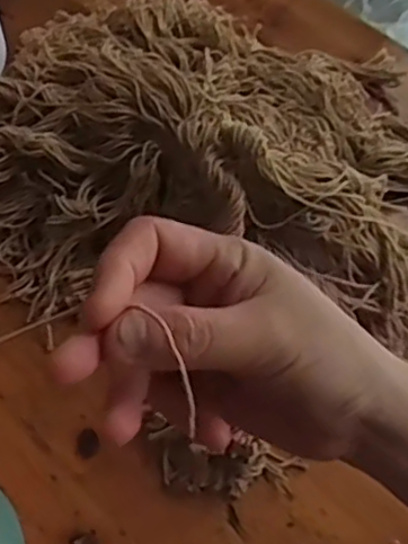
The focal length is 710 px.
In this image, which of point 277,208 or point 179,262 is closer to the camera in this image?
point 179,262

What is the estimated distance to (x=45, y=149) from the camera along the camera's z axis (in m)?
0.462

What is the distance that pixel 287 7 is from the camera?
0.647m

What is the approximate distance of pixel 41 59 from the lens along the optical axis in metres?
0.504

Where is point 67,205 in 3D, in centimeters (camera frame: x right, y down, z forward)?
(-8.9, -4.3, 45.7)

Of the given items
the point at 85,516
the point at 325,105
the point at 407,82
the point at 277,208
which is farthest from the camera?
the point at 407,82

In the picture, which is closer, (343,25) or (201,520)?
(201,520)

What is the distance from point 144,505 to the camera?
1.285 feet

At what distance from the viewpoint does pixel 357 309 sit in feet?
1.370

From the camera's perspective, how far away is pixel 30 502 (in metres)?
0.388

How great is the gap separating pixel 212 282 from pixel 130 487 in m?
0.192

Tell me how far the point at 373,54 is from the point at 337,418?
44.0cm

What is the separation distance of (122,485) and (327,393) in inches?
7.58

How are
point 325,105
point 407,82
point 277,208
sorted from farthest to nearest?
point 407,82
point 325,105
point 277,208

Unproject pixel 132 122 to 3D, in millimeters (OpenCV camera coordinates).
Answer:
(-47, -97, 460)

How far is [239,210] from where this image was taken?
40.1 cm

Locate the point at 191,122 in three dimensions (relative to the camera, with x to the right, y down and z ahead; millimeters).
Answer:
(-8, -93, 442)

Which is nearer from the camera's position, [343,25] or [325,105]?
[325,105]

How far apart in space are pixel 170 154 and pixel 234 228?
0.269 ft

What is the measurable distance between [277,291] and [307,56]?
1.272ft

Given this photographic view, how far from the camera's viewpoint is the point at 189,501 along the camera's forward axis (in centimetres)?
39.4

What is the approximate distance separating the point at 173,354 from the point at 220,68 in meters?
0.320

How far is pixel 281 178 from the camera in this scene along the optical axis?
404mm
